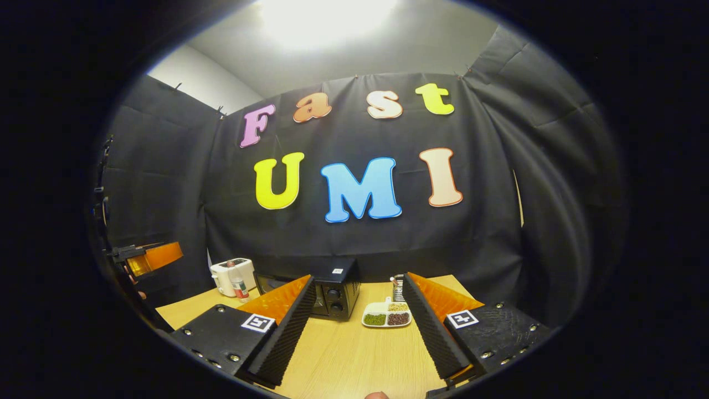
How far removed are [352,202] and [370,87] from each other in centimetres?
75.3

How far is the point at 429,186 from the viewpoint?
2.356 ft

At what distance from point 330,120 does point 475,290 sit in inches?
48.76

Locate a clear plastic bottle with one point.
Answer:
(239, 286)

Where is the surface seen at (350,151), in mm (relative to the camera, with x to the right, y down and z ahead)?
(-25, -270, 790)

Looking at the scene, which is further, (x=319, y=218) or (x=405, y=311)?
(x=319, y=218)

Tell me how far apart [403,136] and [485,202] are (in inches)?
20.39

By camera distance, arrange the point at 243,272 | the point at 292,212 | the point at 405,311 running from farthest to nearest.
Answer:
the point at 292,212 → the point at 243,272 → the point at 405,311

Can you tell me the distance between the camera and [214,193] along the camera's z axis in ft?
2.997

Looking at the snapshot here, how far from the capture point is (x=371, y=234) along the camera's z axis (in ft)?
2.484

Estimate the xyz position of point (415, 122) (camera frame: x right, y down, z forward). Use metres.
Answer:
(0.291, -0.446, 0.745)

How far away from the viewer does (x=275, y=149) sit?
87.1 cm

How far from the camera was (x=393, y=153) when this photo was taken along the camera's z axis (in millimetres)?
754

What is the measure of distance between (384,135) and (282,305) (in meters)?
0.824

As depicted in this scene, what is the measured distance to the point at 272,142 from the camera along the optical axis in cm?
87.9

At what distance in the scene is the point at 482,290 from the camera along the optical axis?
24.60 inches

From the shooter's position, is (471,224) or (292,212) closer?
(471,224)

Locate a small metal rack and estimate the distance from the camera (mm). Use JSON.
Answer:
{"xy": [397, 288], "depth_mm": 564}

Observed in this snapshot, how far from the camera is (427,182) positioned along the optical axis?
721 mm

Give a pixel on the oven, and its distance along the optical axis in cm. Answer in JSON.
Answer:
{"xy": [332, 288], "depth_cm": 46.0}
